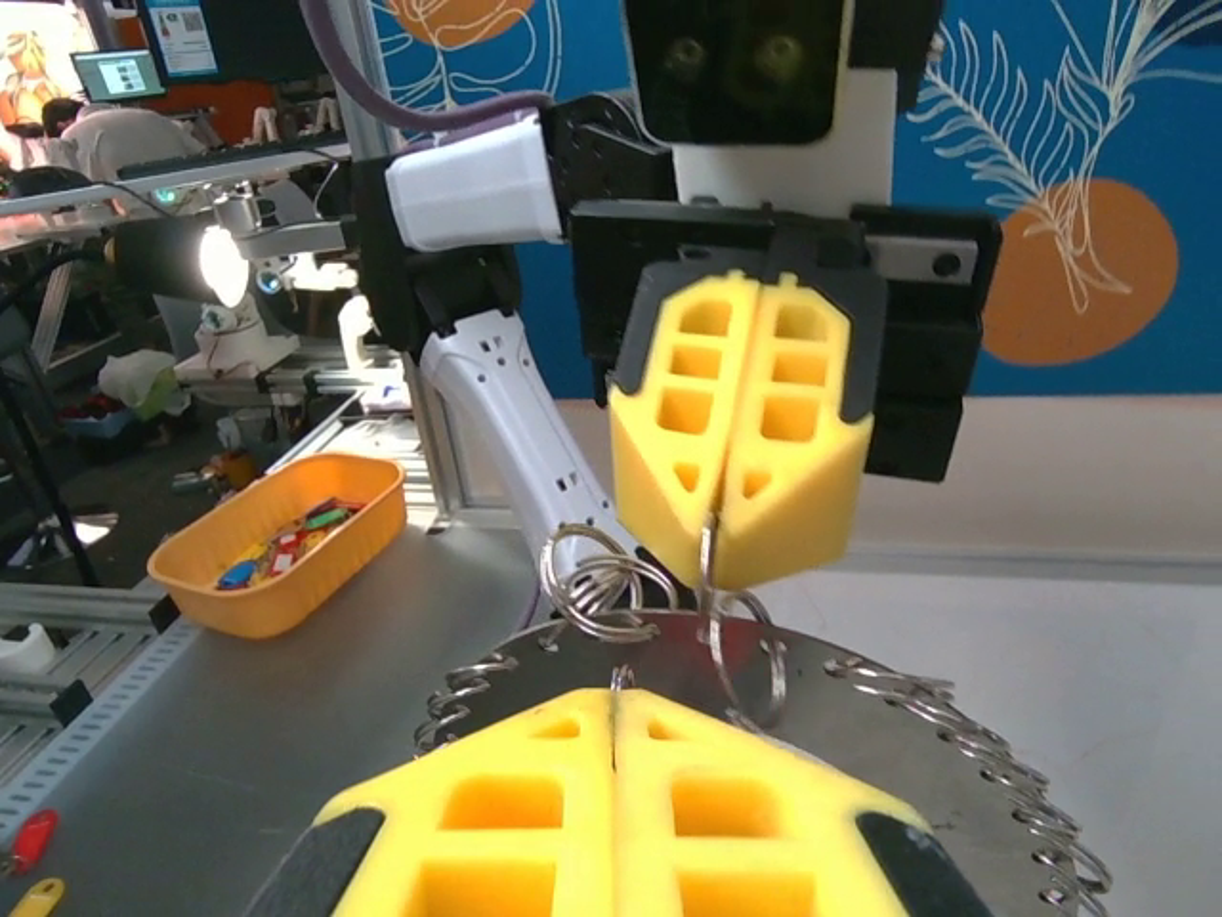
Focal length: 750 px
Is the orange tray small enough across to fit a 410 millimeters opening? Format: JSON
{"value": true}

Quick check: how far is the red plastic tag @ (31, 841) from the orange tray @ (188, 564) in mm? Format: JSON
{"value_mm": 268}

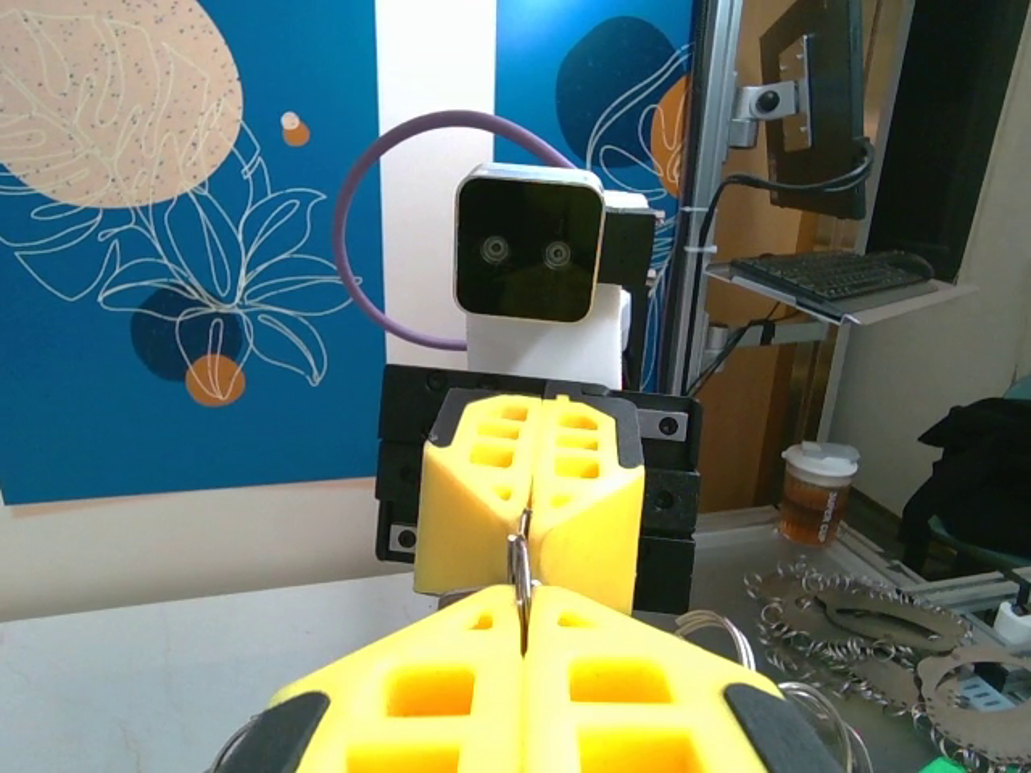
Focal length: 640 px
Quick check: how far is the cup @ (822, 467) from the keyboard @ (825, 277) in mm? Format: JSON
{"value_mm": 266}

